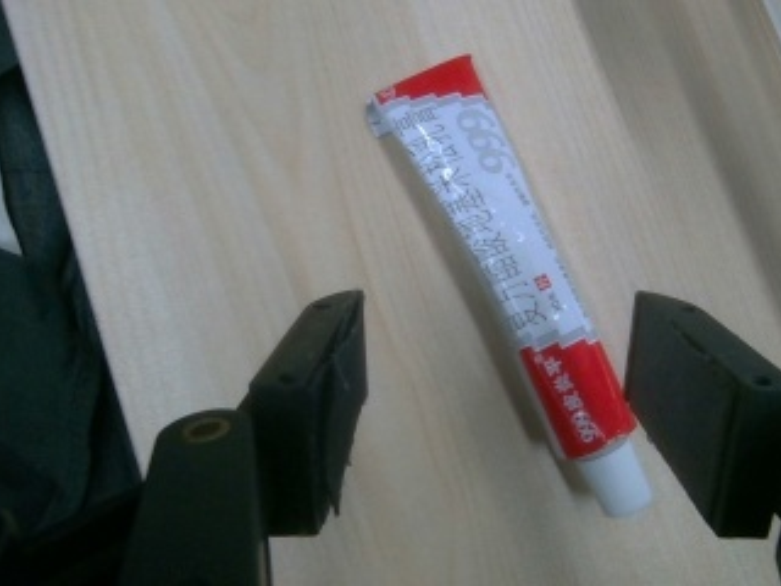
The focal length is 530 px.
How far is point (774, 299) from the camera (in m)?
0.155
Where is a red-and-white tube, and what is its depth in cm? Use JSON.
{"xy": [506, 260], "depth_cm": 13.3}
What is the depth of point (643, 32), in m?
0.162
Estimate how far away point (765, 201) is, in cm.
15.8
